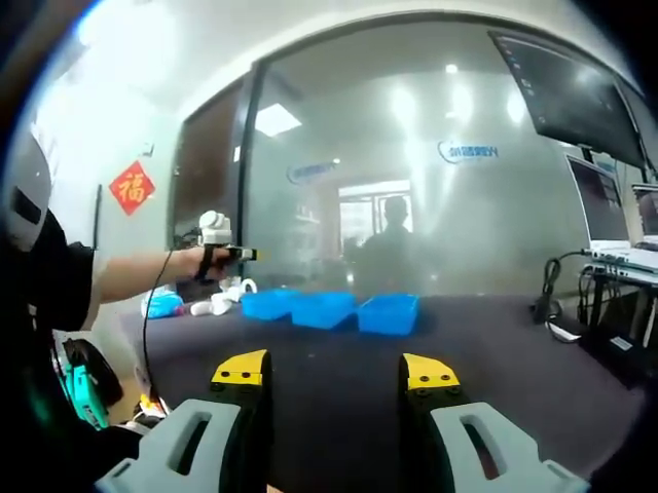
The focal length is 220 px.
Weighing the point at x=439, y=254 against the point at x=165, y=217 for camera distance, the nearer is the point at x=439, y=254.
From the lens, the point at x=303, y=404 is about 20.5 cm away.
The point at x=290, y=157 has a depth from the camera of 90.6 cm.
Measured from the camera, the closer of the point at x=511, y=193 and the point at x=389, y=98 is the point at x=511, y=193.
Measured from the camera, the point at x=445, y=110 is 64.7 cm away.
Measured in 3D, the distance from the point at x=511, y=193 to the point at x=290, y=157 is 92.7 cm.
